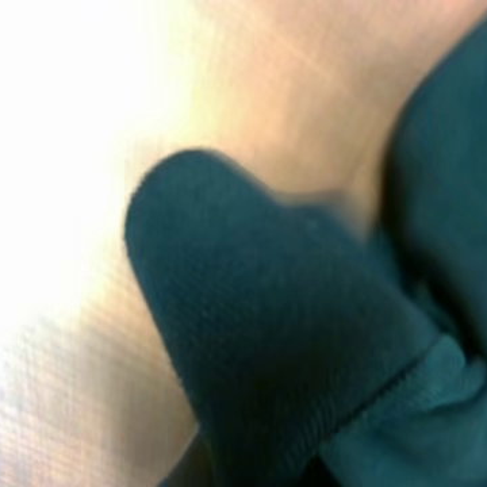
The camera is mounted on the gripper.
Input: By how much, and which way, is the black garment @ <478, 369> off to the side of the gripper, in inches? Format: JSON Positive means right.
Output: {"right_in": 3.8}
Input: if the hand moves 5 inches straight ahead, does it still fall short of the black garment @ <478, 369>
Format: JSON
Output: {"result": false}
